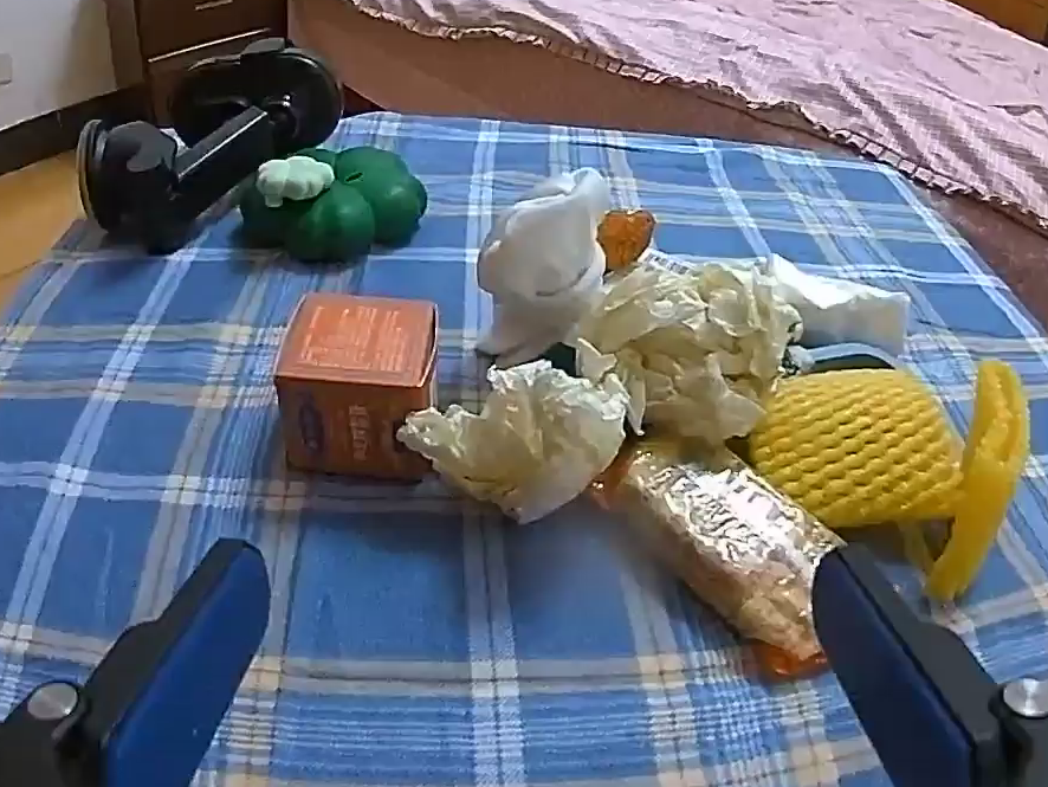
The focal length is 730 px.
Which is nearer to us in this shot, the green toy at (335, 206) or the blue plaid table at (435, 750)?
The blue plaid table is closer.
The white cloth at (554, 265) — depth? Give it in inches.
9.8in.
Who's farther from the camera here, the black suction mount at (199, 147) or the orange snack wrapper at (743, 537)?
The more distant is the black suction mount.
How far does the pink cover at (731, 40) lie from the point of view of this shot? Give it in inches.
39.5in from the camera.
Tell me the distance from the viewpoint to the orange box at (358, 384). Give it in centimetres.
It's roughly 21.5cm from the lens.
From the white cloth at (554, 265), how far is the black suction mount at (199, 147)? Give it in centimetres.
I get 21.8cm.
